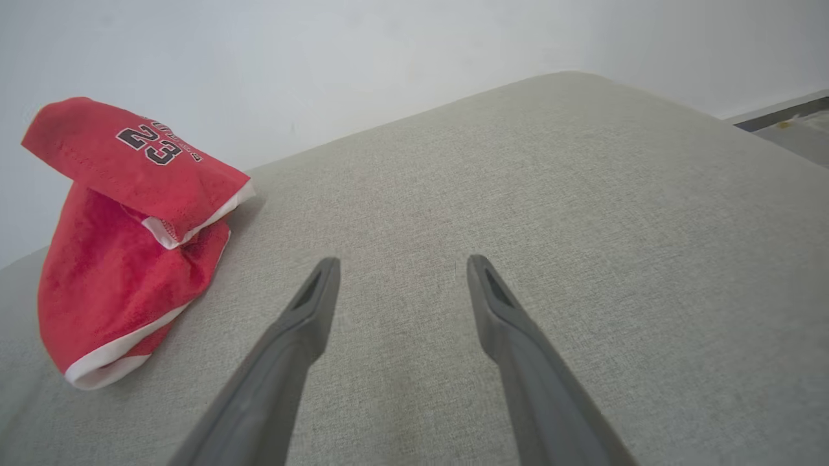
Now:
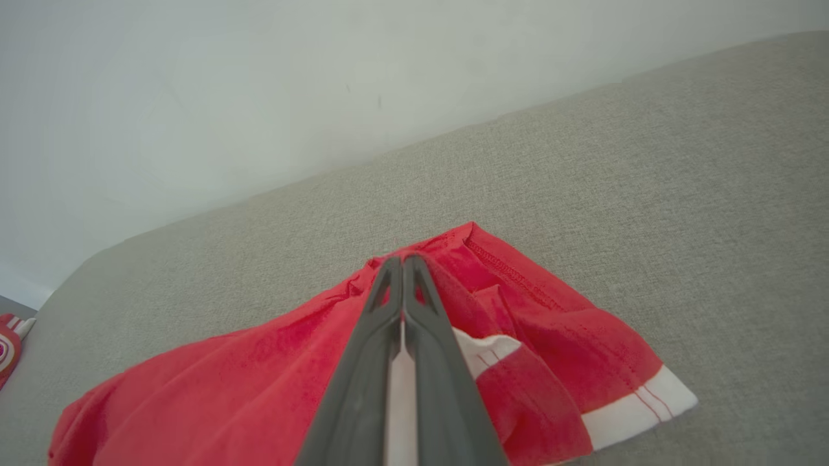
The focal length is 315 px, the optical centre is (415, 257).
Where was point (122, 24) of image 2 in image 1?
[79, 51]
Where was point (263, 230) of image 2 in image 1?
hidden
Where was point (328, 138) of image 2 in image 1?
[247, 152]
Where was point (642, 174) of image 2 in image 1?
[429, 134]
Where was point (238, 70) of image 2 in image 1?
[173, 94]
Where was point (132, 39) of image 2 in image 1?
[85, 64]
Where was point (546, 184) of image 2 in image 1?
[381, 144]
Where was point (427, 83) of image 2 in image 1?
[325, 112]
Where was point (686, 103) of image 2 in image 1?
[464, 106]
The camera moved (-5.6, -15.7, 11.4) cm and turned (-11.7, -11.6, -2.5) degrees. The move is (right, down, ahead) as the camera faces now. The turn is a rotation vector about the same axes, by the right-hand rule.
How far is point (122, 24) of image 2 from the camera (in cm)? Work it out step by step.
In image 1: (79, 51)
Lens distortion: too large to triangulate
Depth by eye ~ 38.1 cm
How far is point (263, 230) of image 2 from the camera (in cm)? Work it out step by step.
In image 1: hidden, so can't triangulate
Depth by eye ~ 34.5 cm
